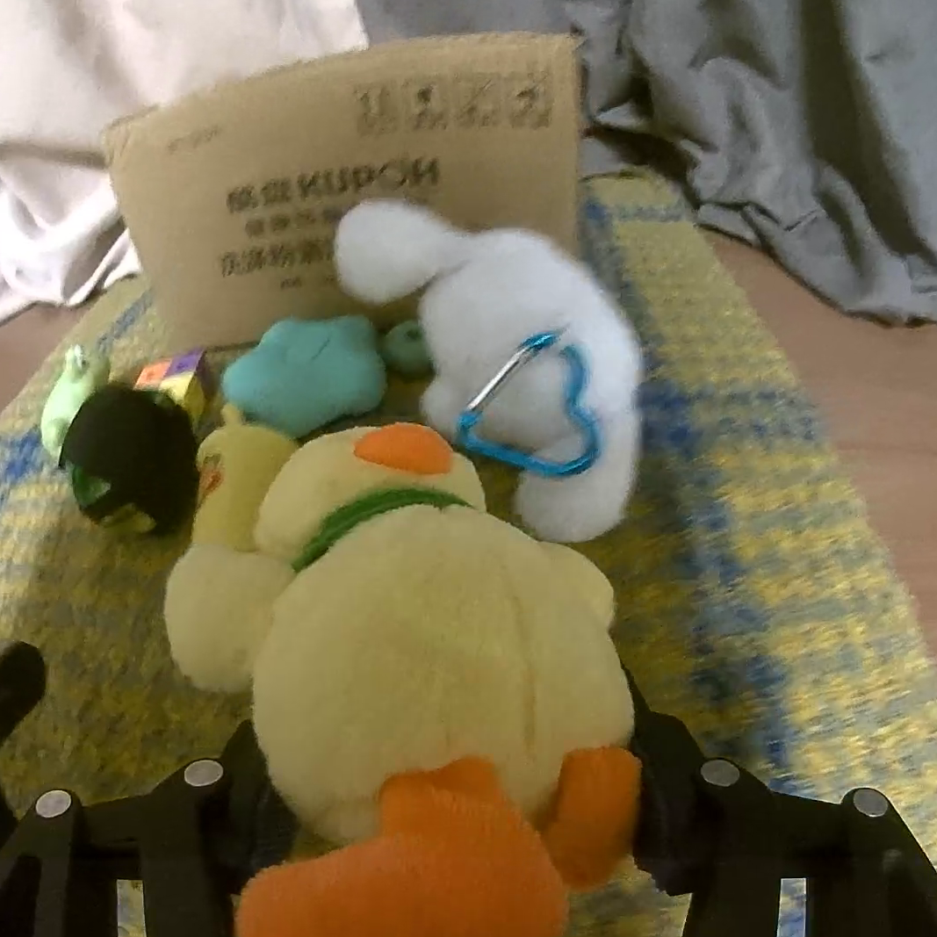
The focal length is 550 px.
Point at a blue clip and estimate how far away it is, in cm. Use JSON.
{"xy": [531, 346], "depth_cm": 14.3}
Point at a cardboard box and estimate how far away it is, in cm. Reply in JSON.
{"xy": [234, 183], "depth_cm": 20.1}
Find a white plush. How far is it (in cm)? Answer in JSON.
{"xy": [497, 287], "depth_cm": 14.6}
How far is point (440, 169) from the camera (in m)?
0.20
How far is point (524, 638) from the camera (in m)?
0.08
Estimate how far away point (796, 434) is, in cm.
20.6
